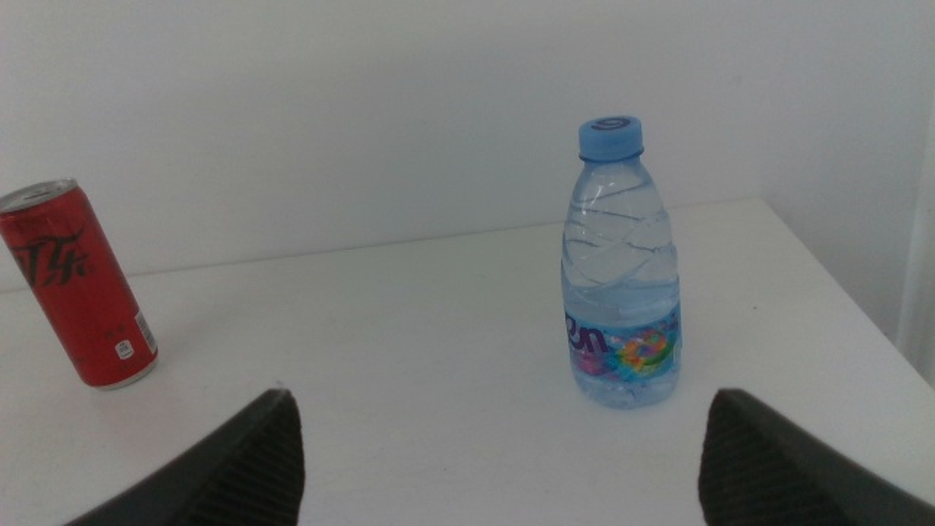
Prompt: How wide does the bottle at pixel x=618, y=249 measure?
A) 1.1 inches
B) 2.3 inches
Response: B

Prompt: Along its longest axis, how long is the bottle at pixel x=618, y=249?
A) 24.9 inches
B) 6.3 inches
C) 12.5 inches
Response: B

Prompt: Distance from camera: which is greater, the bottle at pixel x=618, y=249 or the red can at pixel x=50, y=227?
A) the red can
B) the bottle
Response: A

